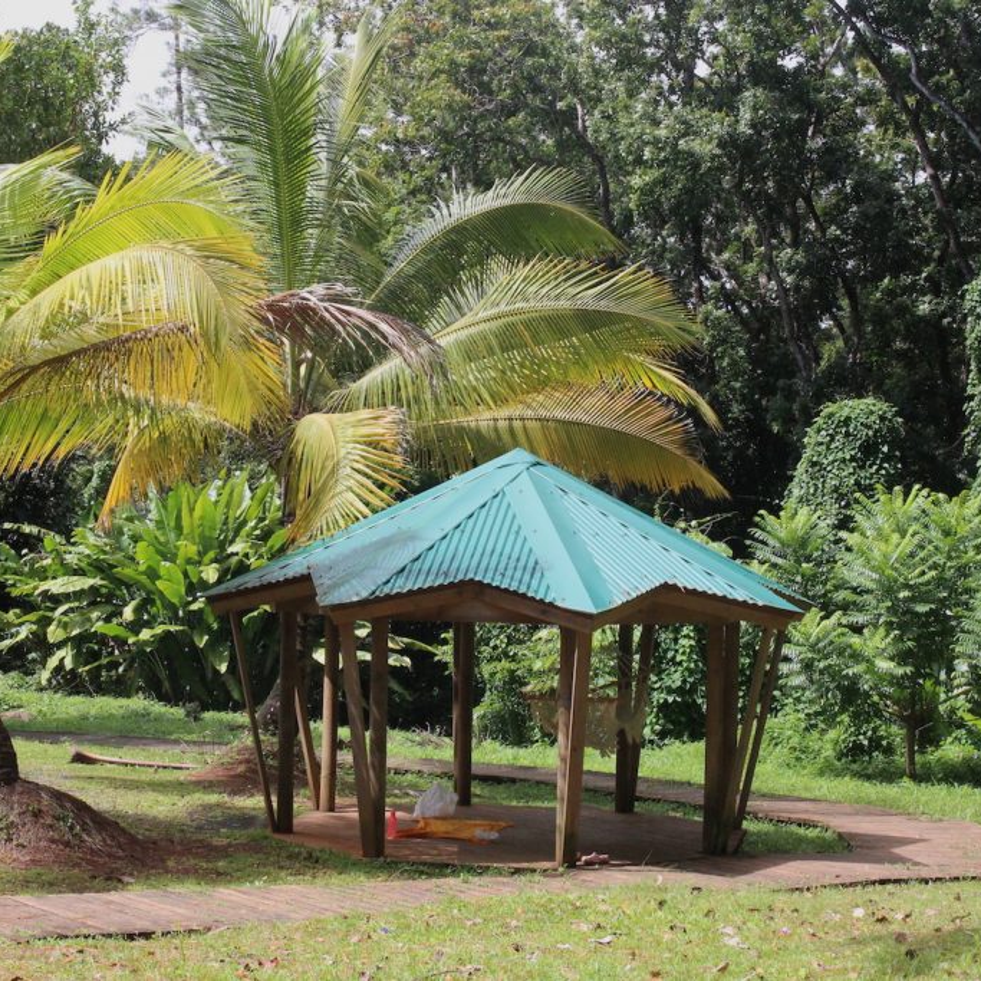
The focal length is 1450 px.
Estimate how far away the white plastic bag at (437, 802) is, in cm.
1119.5
